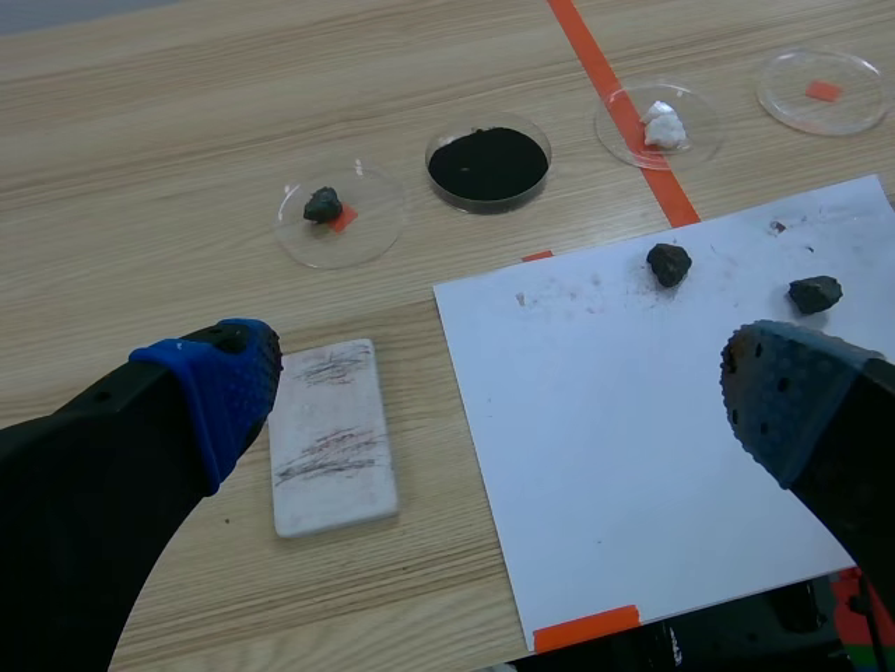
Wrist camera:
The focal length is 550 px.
Tell me how wide the white chunk is.
[a] 12 cm
[b] 3 cm
[c] 6 cm
[d] 26 cm
[b]
Distance between the pale wood-grain table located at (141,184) and the small dark stone located at (323,206) please
[a] 16 cm
[b] 32 cm
[c] 8 cm
[a]
What is the depth value of the pale wood-grain table?
[a] 41 cm
[b] 160 cm
[c] 81 cm
[d] 319 cm
[a]
